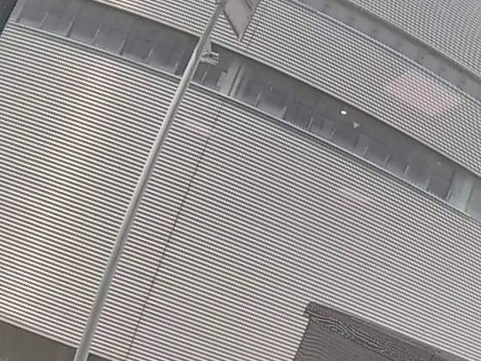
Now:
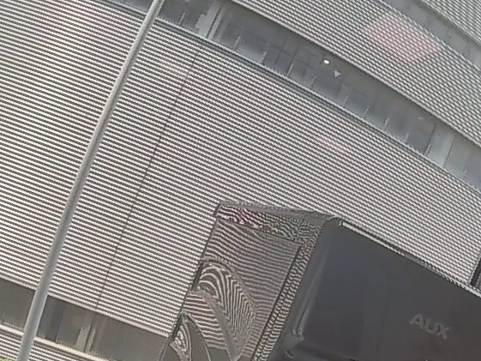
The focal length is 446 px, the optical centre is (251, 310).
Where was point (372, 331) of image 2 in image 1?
out of view
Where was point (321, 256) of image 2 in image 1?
out of view
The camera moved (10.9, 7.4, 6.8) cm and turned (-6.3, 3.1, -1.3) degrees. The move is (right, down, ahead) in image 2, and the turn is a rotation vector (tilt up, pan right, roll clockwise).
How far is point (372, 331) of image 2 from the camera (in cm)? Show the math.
In image 1: out of view, so can't triangulate
Depth ≈ 32.5 cm
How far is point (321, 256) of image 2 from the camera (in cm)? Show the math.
In image 1: out of view, so can't triangulate
Depth ≈ 30.9 cm
